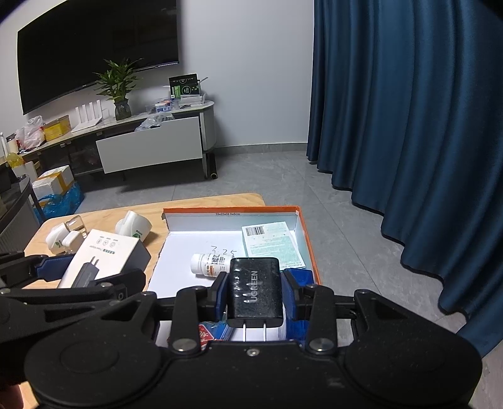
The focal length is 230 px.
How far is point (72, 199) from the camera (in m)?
1.061
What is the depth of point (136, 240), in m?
0.147
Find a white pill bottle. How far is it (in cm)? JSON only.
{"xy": [210, 264], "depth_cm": 28.3}
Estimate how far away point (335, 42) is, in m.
0.908
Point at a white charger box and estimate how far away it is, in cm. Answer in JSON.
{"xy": [112, 253], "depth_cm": 13.9}
